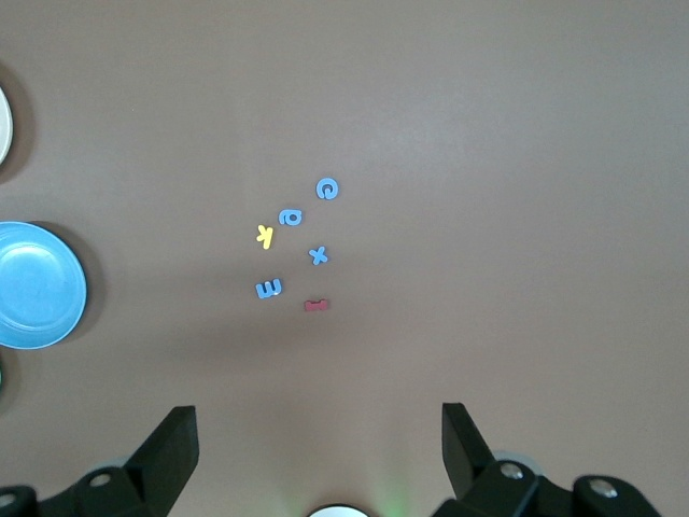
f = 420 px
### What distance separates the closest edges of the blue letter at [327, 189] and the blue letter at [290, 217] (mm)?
37

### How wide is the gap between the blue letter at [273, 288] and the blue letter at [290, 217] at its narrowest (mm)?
84

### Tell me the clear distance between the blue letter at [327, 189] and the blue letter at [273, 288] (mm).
141

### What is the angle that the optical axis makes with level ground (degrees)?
80

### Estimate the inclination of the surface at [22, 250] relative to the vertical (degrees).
89

